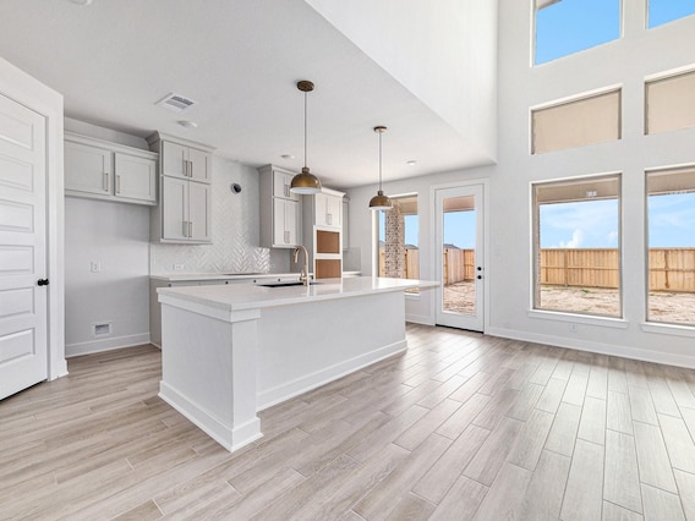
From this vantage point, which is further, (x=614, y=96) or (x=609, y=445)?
(x=614, y=96)

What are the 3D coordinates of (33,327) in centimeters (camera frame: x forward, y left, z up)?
(274, 269, -57)

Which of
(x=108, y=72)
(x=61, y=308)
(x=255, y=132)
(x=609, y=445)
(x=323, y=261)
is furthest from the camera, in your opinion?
(x=323, y=261)

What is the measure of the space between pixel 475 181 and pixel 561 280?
5.98 feet

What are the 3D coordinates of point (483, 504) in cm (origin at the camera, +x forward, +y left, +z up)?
(157, -62, -112)

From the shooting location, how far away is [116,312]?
3.86 m

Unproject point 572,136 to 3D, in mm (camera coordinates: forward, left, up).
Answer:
(4466, -2884, 1605)

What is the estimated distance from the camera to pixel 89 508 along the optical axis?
4.72ft

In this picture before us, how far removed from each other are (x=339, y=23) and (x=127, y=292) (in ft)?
12.2

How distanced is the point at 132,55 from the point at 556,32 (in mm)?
5208

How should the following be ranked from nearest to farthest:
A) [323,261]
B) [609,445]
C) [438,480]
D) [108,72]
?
[438,480] < [609,445] < [108,72] < [323,261]

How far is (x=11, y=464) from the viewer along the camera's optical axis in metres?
1.73

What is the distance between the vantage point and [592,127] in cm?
433

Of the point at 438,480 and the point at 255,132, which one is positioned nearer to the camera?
the point at 438,480

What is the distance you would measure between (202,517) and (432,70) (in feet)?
12.2

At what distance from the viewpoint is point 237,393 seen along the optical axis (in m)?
1.99

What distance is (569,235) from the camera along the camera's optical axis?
4597 millimetres

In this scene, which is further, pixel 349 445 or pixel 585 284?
pixel 585 284

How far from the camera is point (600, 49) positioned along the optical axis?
4260mm

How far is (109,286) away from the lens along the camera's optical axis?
3.80 metres

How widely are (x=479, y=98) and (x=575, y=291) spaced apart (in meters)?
2.83

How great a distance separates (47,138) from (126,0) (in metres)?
1.75

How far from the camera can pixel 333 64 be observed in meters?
2.44
